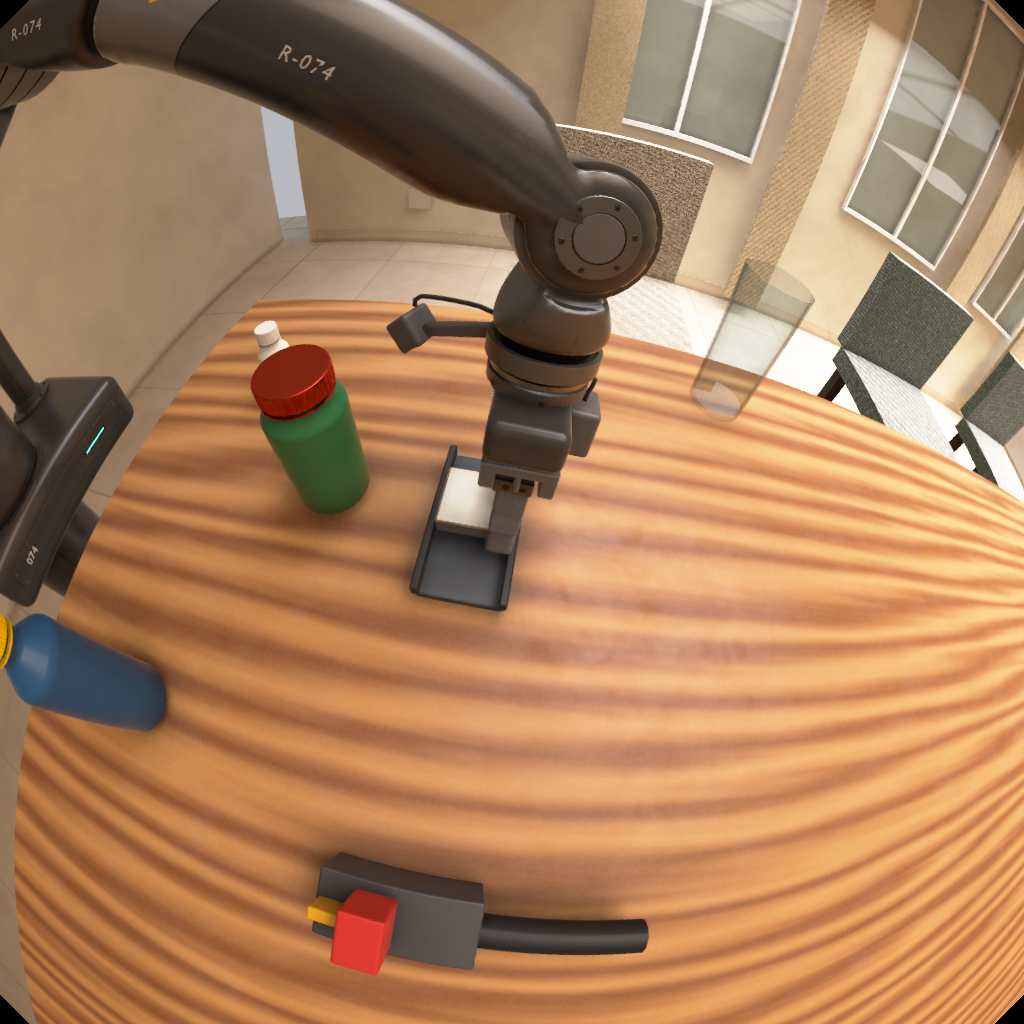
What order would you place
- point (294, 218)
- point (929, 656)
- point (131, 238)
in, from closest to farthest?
point (929, 656) → point (131, 238) → point (294, 218)

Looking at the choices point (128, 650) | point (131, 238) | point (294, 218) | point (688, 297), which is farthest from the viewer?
point (294, 218)

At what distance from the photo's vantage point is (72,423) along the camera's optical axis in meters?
0.334

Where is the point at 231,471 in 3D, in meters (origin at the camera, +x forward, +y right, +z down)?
(0.374, -0.292, -0.042)

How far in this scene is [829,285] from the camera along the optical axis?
6.240 feet

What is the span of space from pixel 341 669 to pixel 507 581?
14.7cm

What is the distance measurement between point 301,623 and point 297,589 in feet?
0.100

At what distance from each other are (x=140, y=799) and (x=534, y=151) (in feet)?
1.665

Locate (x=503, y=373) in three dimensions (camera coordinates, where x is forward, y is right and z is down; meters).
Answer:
(0.229, -0.005, -0.078)

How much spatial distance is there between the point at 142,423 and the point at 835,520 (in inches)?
89.71

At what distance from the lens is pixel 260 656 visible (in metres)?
0.287

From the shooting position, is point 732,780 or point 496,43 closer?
point 732,780

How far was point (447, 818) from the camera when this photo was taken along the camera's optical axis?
243 millimetres

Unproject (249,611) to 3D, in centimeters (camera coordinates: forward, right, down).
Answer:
(30.5, -22.2, 8.4)

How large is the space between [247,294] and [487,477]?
254.1 cm

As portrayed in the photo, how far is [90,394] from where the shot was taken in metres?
0.358

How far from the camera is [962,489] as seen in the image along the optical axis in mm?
497

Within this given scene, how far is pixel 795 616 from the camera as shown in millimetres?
345

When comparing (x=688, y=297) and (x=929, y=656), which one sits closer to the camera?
(x=929, y=656)

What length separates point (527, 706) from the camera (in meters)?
0.292

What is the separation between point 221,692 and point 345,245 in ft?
9.253

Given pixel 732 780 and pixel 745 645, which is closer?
pixel 732 780

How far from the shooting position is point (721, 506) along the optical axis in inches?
15.91
